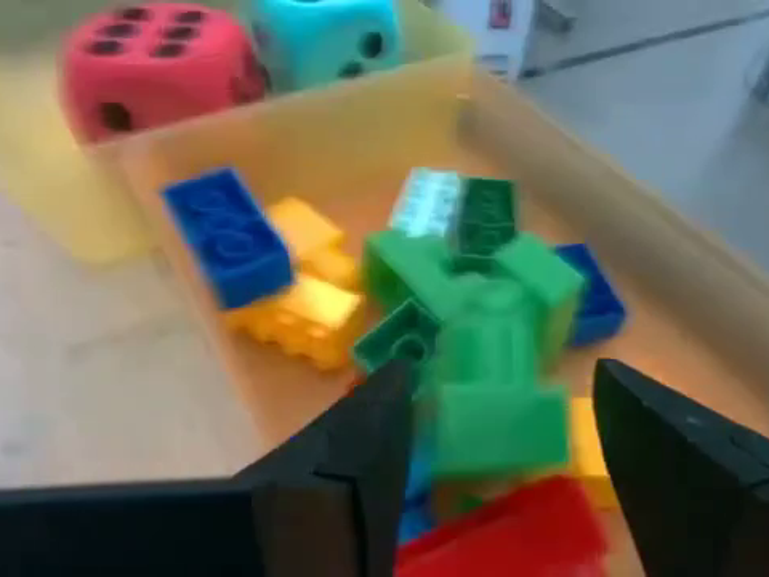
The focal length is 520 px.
Operator: With y growing downward, would a filter keeping objects whose y is smaller than the y of the blue brick @ (234, 241) keep the cyan die @ (326, 40)?
Robot: yes
Operator: Which side of the red die @ (159, 61), right or left in the camera view, faces away from the green brick @ (526, 262)?
Robot: left
Operator: To keep a napkin apart from the green brick @ (526, 262), which side of the photo, right or left, should it be placed on?
Robot: left
